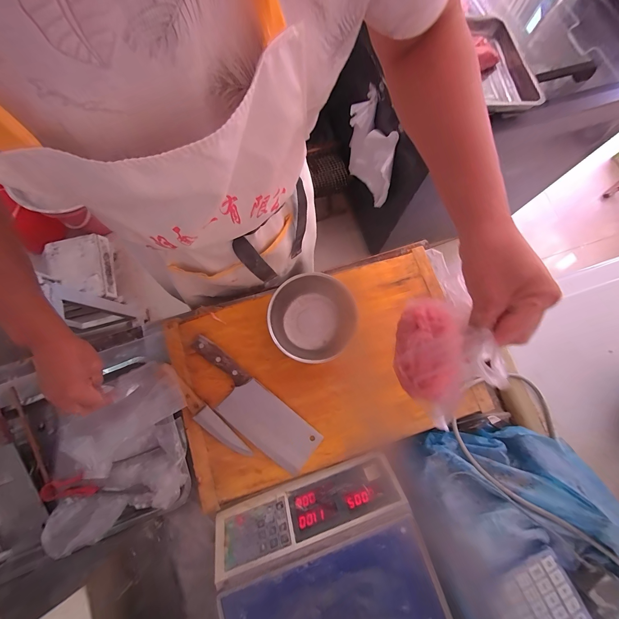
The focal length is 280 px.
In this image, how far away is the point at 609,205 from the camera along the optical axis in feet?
6.38

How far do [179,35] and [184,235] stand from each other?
0.21m

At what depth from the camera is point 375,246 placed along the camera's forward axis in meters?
1.32

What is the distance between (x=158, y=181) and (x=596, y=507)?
67.5 cm

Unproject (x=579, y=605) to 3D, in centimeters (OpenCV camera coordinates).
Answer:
(36.3, 39.9, 37.7)

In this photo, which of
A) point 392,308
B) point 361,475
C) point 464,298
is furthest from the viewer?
point 392,308

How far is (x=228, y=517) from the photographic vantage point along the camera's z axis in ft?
1.69

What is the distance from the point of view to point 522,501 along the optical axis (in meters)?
0.43

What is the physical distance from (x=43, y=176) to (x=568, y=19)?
1647 millimetres

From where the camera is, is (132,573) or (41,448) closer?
(132,573)

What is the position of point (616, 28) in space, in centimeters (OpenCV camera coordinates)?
(100.0, -91.7, 91.4)

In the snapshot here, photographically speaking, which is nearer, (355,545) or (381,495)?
(355,545)

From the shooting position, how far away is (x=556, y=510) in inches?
16.29

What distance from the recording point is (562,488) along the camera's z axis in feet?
1.40

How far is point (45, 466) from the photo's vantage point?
0.56m

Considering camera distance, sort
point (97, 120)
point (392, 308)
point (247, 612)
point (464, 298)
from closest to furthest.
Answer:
point (97, 120)
point (464, 298)
point (247, 612)
point (392, 308)

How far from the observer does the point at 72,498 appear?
540 mm

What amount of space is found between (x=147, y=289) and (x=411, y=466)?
5.258 feet

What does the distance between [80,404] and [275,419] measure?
0.32 meters

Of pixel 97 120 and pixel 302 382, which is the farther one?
pixel 302 382

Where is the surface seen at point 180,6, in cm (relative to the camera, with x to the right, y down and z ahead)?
(-6.7, -15.7, 14.5)

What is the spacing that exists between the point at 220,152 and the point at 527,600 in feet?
2.10

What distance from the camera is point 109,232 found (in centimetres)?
149.9
